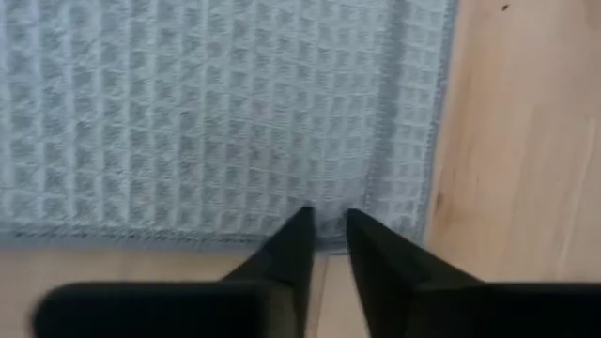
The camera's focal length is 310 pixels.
1. Find the distance between the cloth near [216, 112] and the camera.
3.5 inches
2. Find the distance between pixel [572, 99] and the camera.
5.2 inches
3. Find the distance between pixel [369, 252] and the camera.
3.1 inches
4. Find the distance between pixel [182, 51] and the camera.
3.2 inches
5. Find the distance between pixel [434, 115] and the camera.
4.3 inches
